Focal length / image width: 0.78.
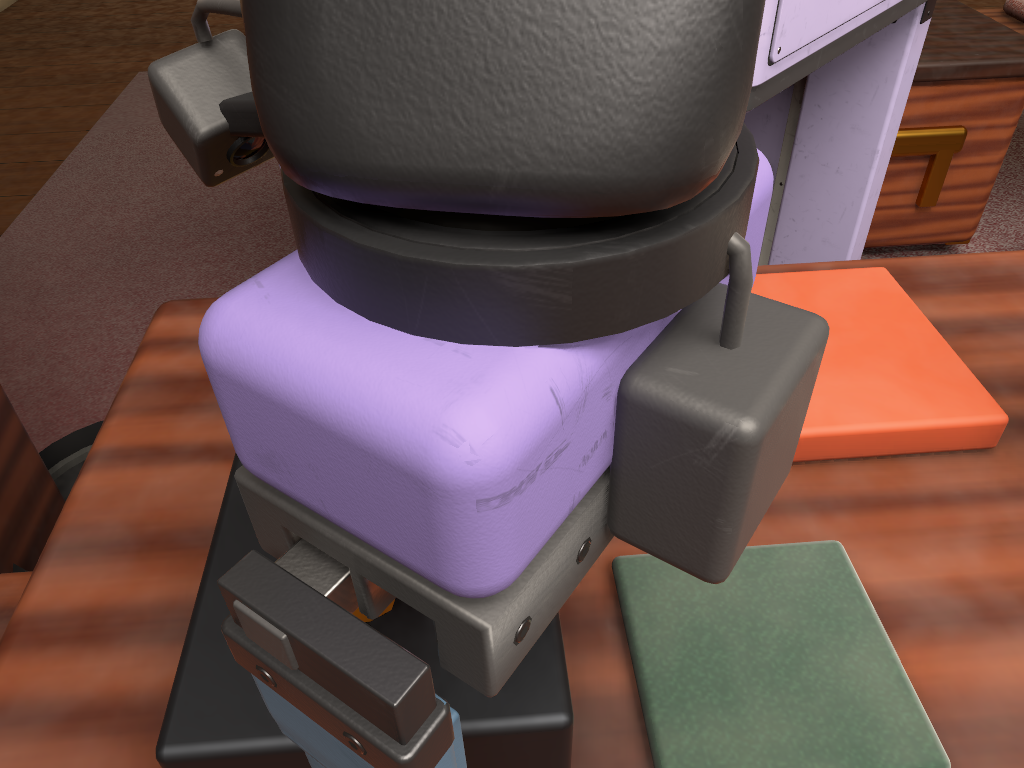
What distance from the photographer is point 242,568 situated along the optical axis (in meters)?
0.129

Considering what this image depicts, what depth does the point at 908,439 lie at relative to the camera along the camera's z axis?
38.3 centimetres

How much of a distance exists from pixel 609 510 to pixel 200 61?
0.133 meters

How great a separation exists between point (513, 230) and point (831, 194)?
115.4cm

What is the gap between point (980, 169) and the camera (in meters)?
1.770

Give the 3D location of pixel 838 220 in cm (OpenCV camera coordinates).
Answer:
(46.5, -23.3, 114.5)

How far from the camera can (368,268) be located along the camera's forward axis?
10.0 cm

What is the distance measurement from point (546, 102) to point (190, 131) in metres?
0.116

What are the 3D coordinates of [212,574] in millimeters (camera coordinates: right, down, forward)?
(-101, 64, 272)

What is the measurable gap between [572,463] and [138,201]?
2.454m

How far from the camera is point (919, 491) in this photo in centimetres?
37.4

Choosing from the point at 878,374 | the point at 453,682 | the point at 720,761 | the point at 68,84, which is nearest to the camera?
the point at 453,682

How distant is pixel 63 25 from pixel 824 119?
3826mm

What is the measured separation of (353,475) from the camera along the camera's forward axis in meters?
0.105

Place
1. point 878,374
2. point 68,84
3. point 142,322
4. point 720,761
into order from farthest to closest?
point 68,84 > point 142,322 > point 878,374 > point 720,761

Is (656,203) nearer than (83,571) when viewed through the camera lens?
Yes

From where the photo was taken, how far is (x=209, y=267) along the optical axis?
197.8cm

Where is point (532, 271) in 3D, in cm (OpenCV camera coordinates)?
(0.2, -1.3, 9.4)

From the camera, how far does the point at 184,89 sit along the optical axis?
0.575 ft

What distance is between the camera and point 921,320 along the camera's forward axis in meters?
0.441

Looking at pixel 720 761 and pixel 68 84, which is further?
pixel 68 84

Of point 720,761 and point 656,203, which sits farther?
point 720,761

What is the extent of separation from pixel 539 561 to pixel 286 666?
4.6 centimetres
